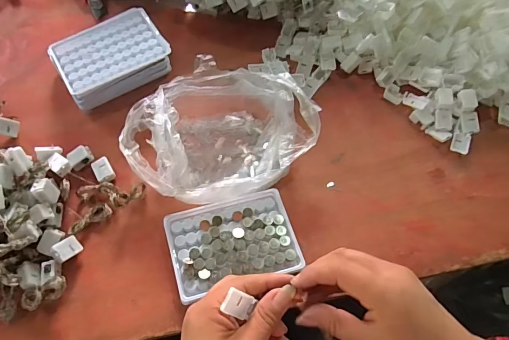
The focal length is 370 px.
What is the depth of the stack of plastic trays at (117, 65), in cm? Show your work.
Endpoints: (63, 81), (162, 36)
Physical span ≈ 14.2 cm
Span in pixels = √((162 - 63)² + (81 - 36)²) = 109 px
Depth = focal length × physical span / span in pixels = 370 × 14.2 / 109 = 48.2 cm
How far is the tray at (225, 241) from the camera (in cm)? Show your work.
Endpoints: (171, 262), (292, 225)
Physical span ≈ 13.4 cm
Span in pixels = √((292 - 171)² + (262 - 225)²) = 127 px
Depth = focal length × physical span / span in pixels = 370 × 13.4 / 127 = 39.0 cm
